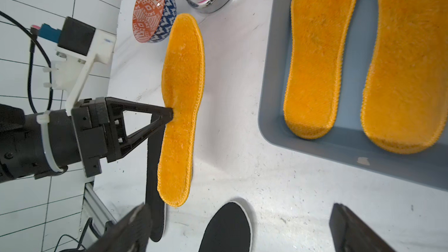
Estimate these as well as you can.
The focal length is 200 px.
[request] Which way should I jog the tool to line it up with the storage box at pixel (424, 171), left or right?
[reply] right
